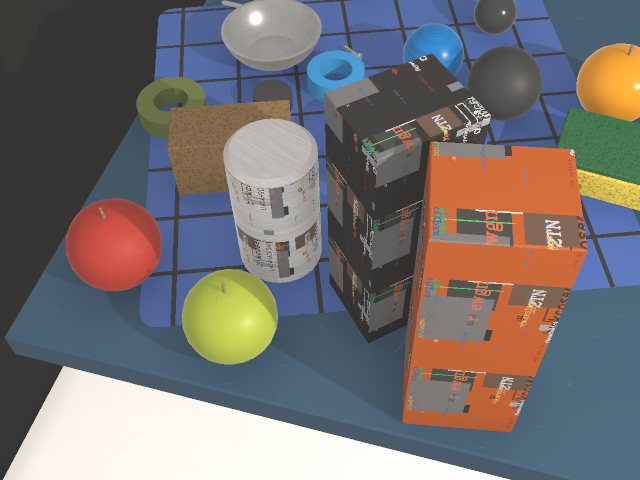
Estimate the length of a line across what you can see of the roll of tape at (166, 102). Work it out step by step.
Physical span: about 6.5 cm
Edge pixels: (142, 124), (192, 81)
Span in pixels = sqrt((192 - 142)^2 + (124 - 81)^2) = 66 px
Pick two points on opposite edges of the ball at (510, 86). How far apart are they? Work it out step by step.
Physical span: about 6.5 cm
Edge pixels: (483, 53), (529, 109)
Span in pixels = sqrt((529 - 483)^2 + (109 - 53)^2) = 72 px
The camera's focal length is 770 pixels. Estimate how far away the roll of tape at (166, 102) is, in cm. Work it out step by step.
Depth = focal length * physical span / span in pixels = 770 * 6.5 / 66 = 75.8 cm
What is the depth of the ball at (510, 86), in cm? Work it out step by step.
Depth = focal length * physical span / span in pixels = 770 * 6.5 / 72 = 69.5 cm
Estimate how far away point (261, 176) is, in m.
0.519
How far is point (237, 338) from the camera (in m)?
0.527
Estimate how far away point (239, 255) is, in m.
0.631
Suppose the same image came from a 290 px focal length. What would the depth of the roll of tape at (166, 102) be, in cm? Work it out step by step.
Depth = focal length * physical span / span in pixels = 290 * 6.5 / 66 = 28.6 cm
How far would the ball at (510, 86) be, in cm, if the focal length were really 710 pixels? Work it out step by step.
Depth = focal length * physical span / span in pixels = 710 * 6.5 / 72 = 64.1 cm
